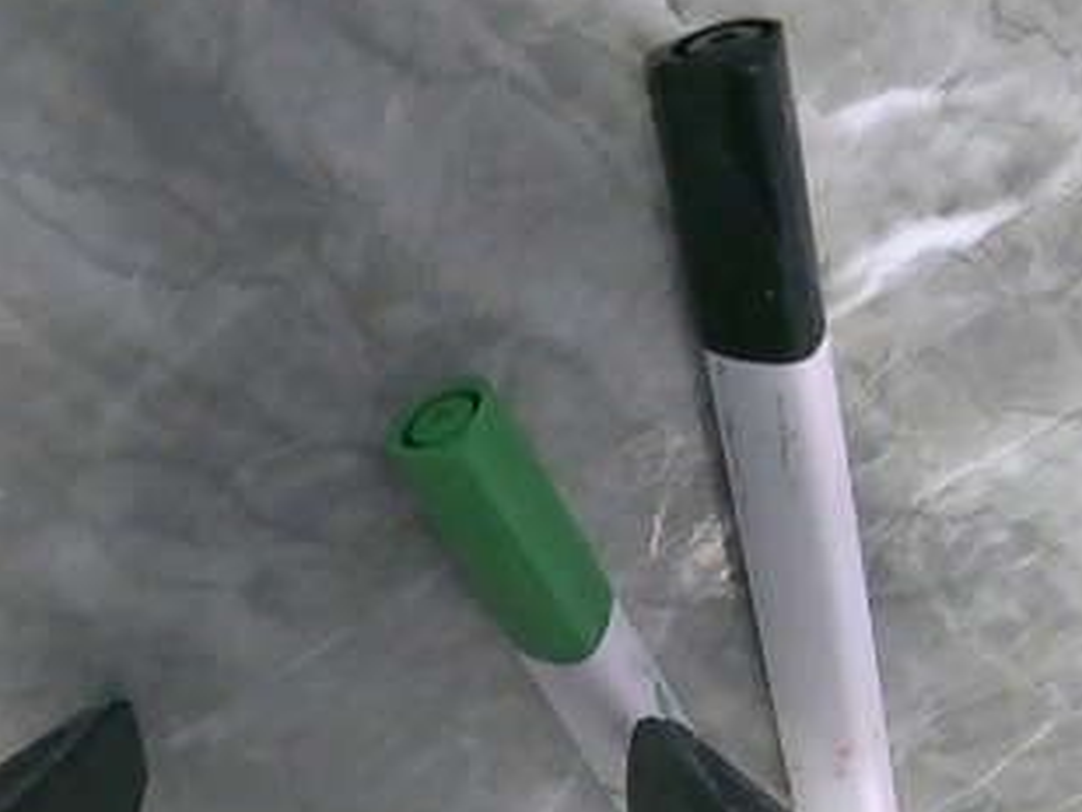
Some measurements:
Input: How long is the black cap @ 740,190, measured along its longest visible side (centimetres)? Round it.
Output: 3
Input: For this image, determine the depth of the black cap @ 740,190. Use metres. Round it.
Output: 0.12
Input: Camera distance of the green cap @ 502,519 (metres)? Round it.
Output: 0.14
